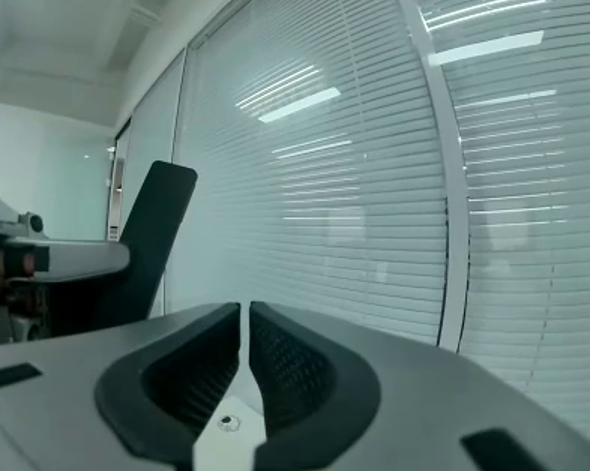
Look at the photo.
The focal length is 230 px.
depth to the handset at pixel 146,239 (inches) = 6.1
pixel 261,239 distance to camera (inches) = 24.8
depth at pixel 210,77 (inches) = 31.4
